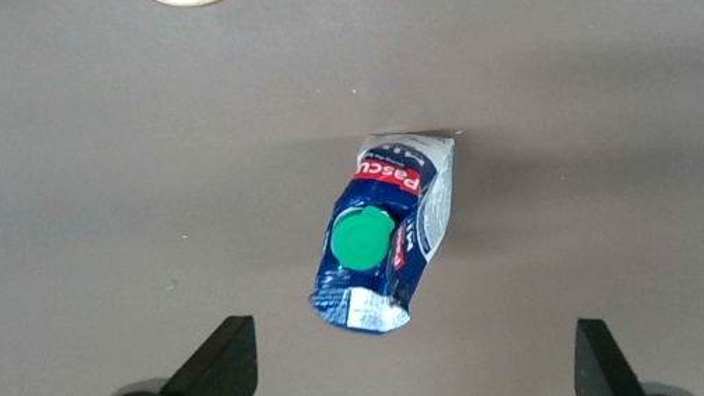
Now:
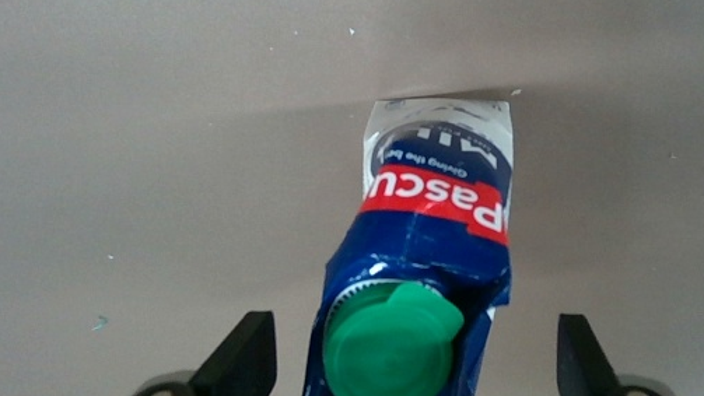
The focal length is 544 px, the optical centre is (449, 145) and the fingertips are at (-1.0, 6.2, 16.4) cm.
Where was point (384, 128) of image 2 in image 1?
[368, 148]
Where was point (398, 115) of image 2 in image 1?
[377, 141]
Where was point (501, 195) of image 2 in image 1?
[421, 176]
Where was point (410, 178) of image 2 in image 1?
[376, 165]
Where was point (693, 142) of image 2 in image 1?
[578, 168]
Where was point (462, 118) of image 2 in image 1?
[412, 143]
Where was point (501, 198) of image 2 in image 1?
[420, 177]
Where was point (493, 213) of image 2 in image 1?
[413, 182]
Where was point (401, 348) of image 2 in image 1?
[366, 236]
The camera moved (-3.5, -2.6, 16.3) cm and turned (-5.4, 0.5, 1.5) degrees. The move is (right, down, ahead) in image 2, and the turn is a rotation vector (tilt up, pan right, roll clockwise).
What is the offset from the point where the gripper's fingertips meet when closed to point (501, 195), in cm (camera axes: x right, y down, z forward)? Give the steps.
Match in image 1: (421, 176)
Lens distortion: small
Without the rotation = (421, 176) rotated by (5.4, -0.5, -1.5) degrees = (416, 125)
Parallax in x = 416 − 501 = -85 px
Pixels from centre = 416 − 449 = -33 px
Depth = (focal length × move right − pixels from centre × move ahead) / parallax = (544 × (-3.5) − (-33) × 16.3) / (-85) = (-1904 − (-537.9)) / (-85) = -1366.1 / (-85) = 16.1 cm
Right of the camera = (x − centre x) × depth / focal length = (501 − 449) × 16.1 / 544 = 1.5 cm
Down from the camera = (y − centre y) × depth / focal length = (195 − 145) × 16.1 / 544 = 1.5 cm
Offset = (right, down, depth) − fingertips = (1.5, 1.5, 16.1) − (-1.0, 6.2, 16.4) = (2.5, -4.7, -0.3) cm
Between the fingers? no
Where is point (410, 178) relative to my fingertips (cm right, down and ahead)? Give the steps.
Match in image 1: (376, 165)
Lens distortion: small
Without the rotation = (376, 165) rotated by (5.4, -0.5, -1.5) degrees = (371, 116)
Parallax in y = 116 − 178 = -62 px
Pixels from centre = 116 − 145 = -29 px
Depth = (focal length × move down − pixels from centre × move ahead) / parallax = (544 × (-2.6) − (-29) × 16.3) / (-62) = (-1414.4 − (-472.7)) / (-62) = -941.7 / (-62) = 15.2 cm
Right of the camera = (x − centre x) × depth / focal length = (410 − 449) × 15.2 / 544 = -1.1 cm
Down from the camera = (y − centre y) × depth / focal length = (178 − 145) × 15.2 / 544 = 0.9 cm
Offset = (right, down, depth) − fingertips = (-1.1, 0.9, 15.2) − (-1.0, 6.2, 16.4) = (-0.1, -5.3, -1.2) cm
Between the fingers? no
